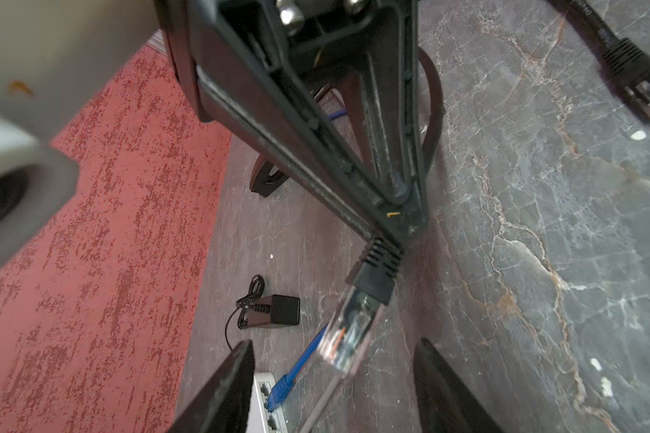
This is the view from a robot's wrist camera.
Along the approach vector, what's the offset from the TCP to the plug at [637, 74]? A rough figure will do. Still 0.08 m.
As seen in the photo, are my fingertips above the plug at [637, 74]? No.
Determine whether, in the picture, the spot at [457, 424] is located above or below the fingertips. The spot at [457, 424] appears below the fingertips in the picture.
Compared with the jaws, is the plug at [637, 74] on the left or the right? My answer: right.
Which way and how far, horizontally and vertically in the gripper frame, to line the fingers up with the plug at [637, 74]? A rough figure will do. The gripper should go 0.15 m to the right and 0.08 m up.
